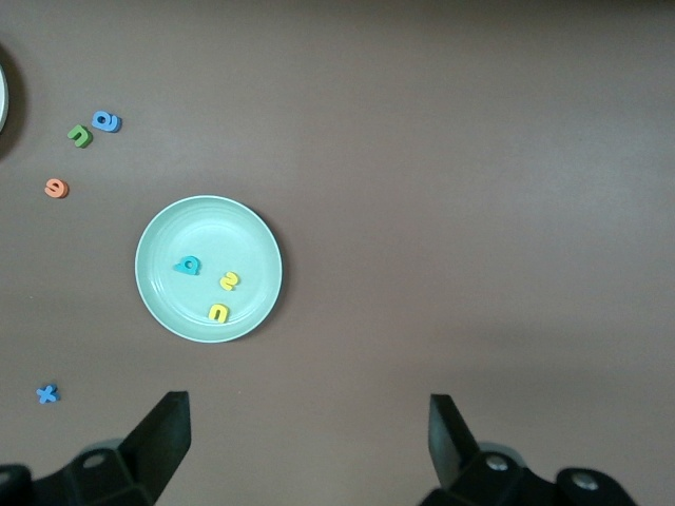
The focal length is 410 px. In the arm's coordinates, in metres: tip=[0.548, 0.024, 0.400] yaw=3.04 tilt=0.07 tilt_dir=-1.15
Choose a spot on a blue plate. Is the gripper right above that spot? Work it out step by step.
Blue plate: at (212, 229)
Spot straight below the gripper: (339, 280)
Error right in the image: about -0.172 m
Error up in the image: about 0.074 m
Image right, in the arm's axes = (cos(yaw), sin(yaw)) = (cos(3.04), sin(3.04)) = (-0.995, 0.101)
Image up, in the arm's axes = (-sin(yaw), cos(yaw)) = (-0.101, -0.995)
Move = error right * image right + error up * image up = -0.172 * (-0.995, 0.101) + 0.074 * (-0.101, -0.995) = (0.164, -0.091) m
Goal = tip + move = (0.548, 0.024) + (0.164, -0.091) = (0.712, -0.067) m
Length of the move = sqrt(0.164^2 + (-0.091)^2) = 0.188 m
Lined up (within 0.02 m)? 0.188 >= 0.02, so no
